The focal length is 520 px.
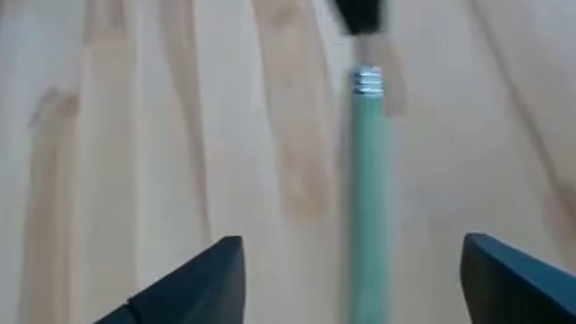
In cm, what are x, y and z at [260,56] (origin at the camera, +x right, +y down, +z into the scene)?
(-1.8, -7.0, 35.4)

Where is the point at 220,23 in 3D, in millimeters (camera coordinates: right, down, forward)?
(-47, -98, 377)

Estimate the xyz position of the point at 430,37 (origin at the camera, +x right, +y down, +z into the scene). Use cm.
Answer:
(9.0, -7.8, 32.5)

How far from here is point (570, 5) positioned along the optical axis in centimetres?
30.9

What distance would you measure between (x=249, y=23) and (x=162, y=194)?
5.32 inches

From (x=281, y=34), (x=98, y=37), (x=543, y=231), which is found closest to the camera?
(x=543, y=231)

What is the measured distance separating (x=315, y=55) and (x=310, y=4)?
4.5 centimetres

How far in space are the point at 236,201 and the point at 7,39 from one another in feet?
0.848

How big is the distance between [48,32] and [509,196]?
1.175 ft

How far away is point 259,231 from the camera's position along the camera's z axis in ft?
0.970

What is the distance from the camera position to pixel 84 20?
416 mm

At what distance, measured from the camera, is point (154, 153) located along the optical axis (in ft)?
1.114

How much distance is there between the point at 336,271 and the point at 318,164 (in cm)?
6.5

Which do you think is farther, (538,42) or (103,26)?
(103,26)

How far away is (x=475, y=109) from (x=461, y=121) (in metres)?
0.011

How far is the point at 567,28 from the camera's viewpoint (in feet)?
0.993

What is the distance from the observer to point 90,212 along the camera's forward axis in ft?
1.088

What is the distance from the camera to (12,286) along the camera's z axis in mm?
322

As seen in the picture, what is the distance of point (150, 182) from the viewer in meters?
0.330

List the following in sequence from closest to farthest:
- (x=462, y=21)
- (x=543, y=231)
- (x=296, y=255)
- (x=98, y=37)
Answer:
(x=543, y=231) → (x=296, y=255) → (x=462, y=21) → (x=98, y=37)

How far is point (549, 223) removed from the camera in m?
0.256

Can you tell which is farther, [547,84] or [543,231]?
[547,84]

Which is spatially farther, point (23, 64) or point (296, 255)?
point (23, 64)
